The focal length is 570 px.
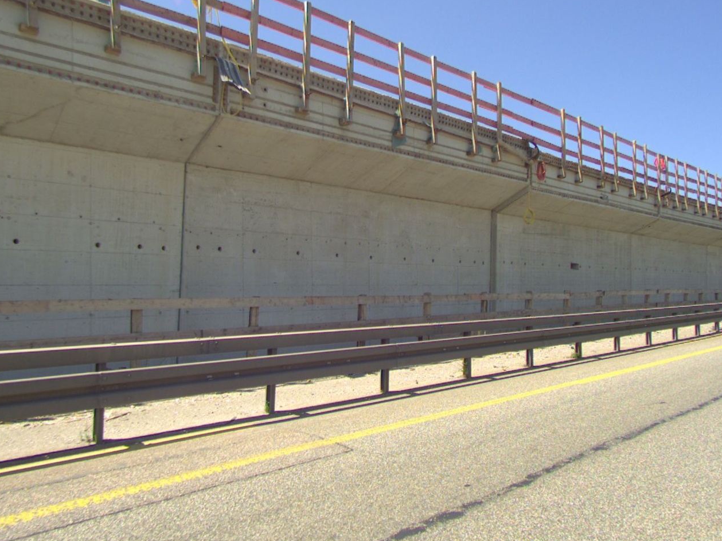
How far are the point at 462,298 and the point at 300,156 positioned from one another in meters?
4.90

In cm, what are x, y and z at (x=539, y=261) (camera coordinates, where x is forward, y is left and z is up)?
(1855, -553, 28)

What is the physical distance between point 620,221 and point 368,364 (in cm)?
1794

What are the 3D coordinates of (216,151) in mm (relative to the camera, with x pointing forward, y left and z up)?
(9914, 2572, 2030)

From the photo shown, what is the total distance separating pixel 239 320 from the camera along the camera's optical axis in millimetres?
10540

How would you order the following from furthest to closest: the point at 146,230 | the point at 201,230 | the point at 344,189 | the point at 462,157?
the point at 462,157
the point at 344,189
the point at 201,230
the point at 146,230

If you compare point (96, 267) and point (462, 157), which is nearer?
point (96, 267)

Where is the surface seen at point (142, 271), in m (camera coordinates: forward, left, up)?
(9.21, 3.66, -0.02)

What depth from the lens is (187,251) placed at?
981cm

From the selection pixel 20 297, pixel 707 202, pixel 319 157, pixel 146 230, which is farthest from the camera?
pixel 707 202

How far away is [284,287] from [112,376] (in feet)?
12.8

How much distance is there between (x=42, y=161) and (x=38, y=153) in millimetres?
126

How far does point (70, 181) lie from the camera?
27.5ft

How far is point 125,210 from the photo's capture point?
901 centimetres

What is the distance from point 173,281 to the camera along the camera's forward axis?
31.5 ft

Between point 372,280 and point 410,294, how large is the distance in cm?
141

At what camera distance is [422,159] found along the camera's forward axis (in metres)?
12.9

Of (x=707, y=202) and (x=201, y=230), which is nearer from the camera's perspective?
(x=201, y=230)

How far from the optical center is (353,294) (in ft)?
41.9

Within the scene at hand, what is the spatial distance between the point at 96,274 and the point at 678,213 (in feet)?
77.2

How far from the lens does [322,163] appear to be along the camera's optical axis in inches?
455

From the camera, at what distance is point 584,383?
8.80m
